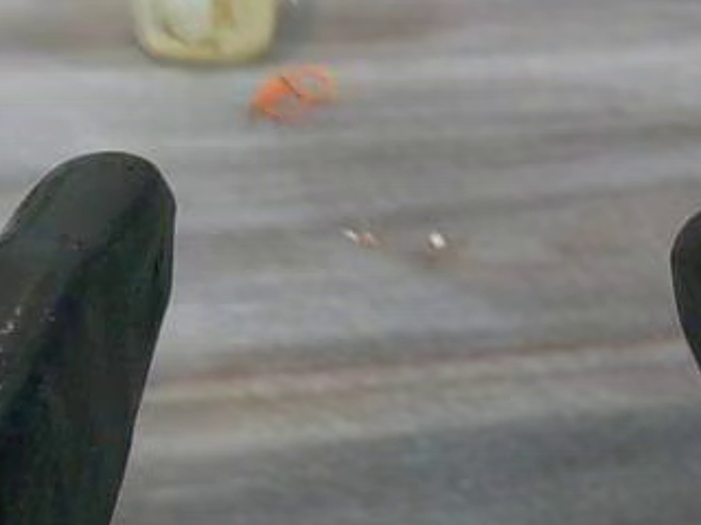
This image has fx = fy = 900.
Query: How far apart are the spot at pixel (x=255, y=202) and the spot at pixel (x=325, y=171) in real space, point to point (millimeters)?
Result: That's roughly 28 mm.
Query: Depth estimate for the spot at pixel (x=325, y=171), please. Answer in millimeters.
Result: Roughly 274 mm from the viewpoint.
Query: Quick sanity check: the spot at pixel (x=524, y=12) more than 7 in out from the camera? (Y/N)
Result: Y
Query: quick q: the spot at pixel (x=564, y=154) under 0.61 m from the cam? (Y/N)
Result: Y
